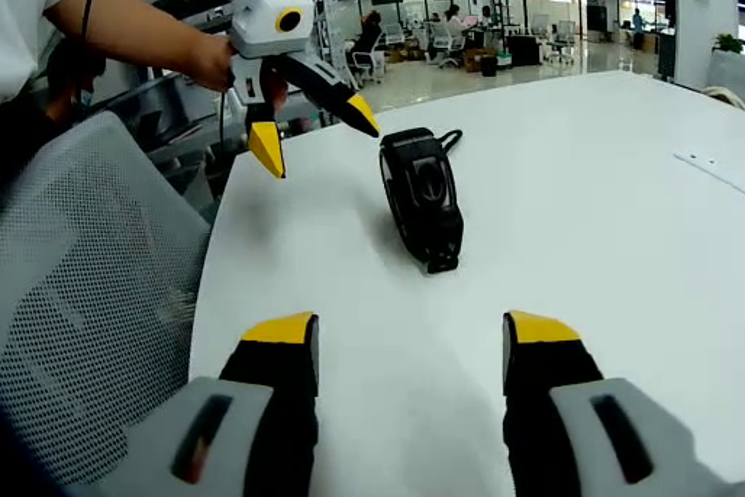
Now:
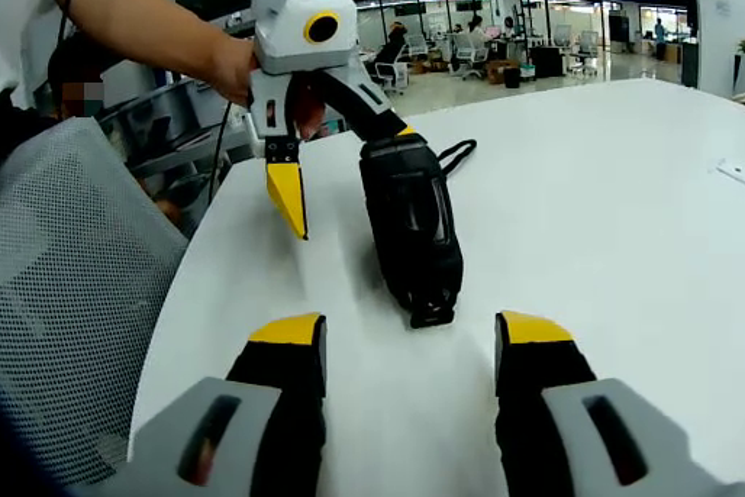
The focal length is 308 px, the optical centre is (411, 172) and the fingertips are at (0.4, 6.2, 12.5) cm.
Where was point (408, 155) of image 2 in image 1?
[421, 145]
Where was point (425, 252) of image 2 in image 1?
[435, 216]
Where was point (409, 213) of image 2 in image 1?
[427, 186]
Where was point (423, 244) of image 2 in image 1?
[435, 210]
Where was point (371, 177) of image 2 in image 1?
[394, 162]
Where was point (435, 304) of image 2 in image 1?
[445, 254]
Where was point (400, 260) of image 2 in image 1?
[418, 222]
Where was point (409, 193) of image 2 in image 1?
[422, 173]
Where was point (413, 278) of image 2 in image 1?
[426, 236]
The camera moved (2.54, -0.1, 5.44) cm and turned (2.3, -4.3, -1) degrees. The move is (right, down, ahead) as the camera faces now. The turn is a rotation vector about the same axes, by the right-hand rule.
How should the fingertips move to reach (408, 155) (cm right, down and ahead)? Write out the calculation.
In image 1: (421, 145)
Lens distortion: small
Corrected for the turn = (421, 145) rotated by (-2.3, 4.3, 1) degrees = (445, 158)
Shift in x = 445 - 408 = 37 px
Pixels from centre = 445 - 411 = 34 px
Depth = (focal length * move right - pixels from centre * move ahead) / shift = (308 * 2.54 - 34 * 5.44) / 37 = (782.32 - 184.96) / 37 = 597.36 / 37 = 16.1 cm
Right of the camera = (x - centre x) * depth / focal length = (408 - 411) * 16.1 / 308 = -0.2 cm
Down from the camera = (y - centre y) * depth / focal length = (155 - 172) * 16.1 / 308 = -0.9 cm
Offset = (right, down, depth) - fingertips = (-0.2, -0.9, 16.1) - (0.4, 6.2, 12.5) = (-0.6, -7.1, 3.6) cm
If I closed now, would that point be between the fingertips? no
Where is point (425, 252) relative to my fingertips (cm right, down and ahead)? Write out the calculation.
In image 1: (435, 216)
Lens distortion: small
Corrected for the turn = (435, 216) rotated by (-2.3, 4.3, 1) degrees = (458, 230)
Shift in x = 458 - 425 = 33 px
Pixels from centre = 458 - 411 = 47 px
Depth = (focal length * move right - pixels from centre * move ahead) / shift = (308 * 2.54 - 47 * 5.44) / 33 = (782.32 - 255.68) / 33 = 526.64 / 33 = 16.0 cm
Right of the camera: about 0.7 cm
Down from the camera: about 4.3 cm
Offset = (right, down, depth) - fingertips = (0.7, 4.3, 16.0) - (0.4, 6.2, 12.5) = (0.3, -1.9, 3.5) cm
If I closed now, would that point be between the fingertips? no
